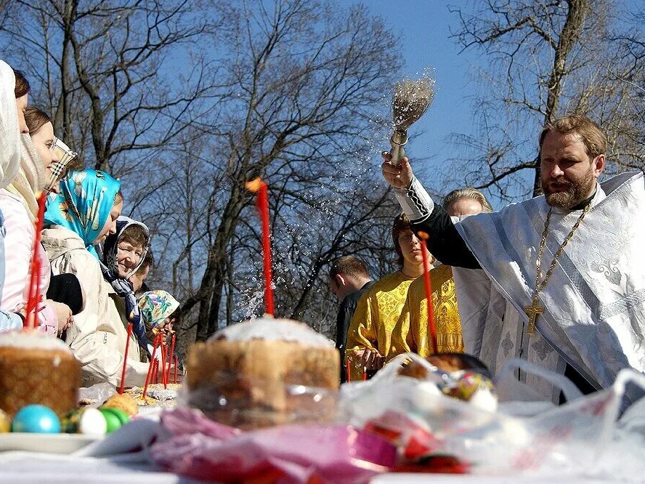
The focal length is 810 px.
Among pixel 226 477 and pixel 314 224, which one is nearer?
pixel 226 477

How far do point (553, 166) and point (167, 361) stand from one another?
2.29 meters

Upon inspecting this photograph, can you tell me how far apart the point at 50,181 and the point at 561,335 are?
2230 millimetres

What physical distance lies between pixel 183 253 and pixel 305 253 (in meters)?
3.05

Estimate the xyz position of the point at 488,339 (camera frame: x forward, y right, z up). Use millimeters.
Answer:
(3565, 732, -428)

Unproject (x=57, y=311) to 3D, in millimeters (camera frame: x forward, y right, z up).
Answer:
(2900, -956, -251)

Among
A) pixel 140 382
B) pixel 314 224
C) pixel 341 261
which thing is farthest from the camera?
pixel 314 224

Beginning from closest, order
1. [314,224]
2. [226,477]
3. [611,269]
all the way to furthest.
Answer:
[226,477] → [611,269] → [314,224]

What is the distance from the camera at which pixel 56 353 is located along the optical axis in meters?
1.55

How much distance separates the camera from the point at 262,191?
1.48 meters

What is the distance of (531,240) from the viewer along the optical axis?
3.49 m

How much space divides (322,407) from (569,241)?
94.6 inches

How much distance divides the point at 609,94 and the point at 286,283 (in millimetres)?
5661

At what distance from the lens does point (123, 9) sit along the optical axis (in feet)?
42.2

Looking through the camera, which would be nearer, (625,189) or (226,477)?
(226,477)

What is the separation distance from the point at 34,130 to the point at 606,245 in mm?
2364

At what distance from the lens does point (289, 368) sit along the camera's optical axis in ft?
3.94

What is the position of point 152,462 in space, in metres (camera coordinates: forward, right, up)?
(1.29, -0.27, -0.35)

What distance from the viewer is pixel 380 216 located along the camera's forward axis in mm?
13715

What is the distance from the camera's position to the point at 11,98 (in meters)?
2.56

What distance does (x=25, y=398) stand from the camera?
1516 millimetres

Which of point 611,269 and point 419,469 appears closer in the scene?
point 419,469

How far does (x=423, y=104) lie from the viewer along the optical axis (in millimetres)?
2944
